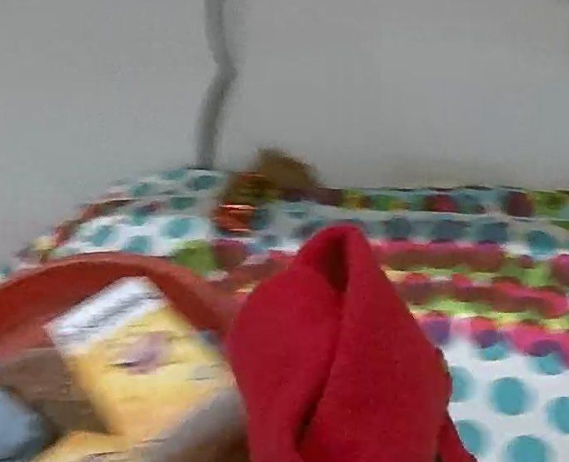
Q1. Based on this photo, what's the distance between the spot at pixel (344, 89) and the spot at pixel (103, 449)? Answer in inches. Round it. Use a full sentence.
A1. In the real scene, the spot at pixel (344, 89) and the spot at pixel (103, 449) are separated by 11 inches, point to point.

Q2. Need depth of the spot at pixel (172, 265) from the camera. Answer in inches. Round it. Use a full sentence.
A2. Looking through the camera, the spot at pixel (172, 265) is about 13 inches away.

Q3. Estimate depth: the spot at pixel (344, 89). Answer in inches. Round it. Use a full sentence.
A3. The z-distance from the camera to the spot at pixel (344, 89) is 15 inches.

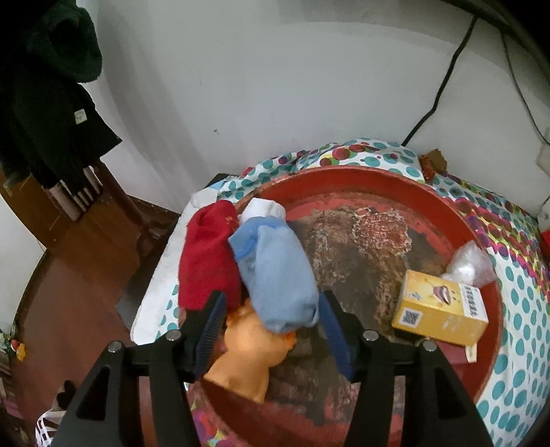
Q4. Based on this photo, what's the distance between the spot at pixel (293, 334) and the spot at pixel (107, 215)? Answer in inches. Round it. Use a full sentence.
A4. In the real scene, the spot at pixel (293, 334) and the spot at pixel (107, 215) are separated by 83 inches, point to point.

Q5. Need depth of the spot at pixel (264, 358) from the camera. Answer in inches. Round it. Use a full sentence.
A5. Looking through the camera, the spot at pixel (264, 358) is about 5 inches away.

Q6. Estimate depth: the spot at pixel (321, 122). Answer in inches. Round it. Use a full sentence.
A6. The z-distance from the camera to the spot at pixel (321, 122) is 14 inches.

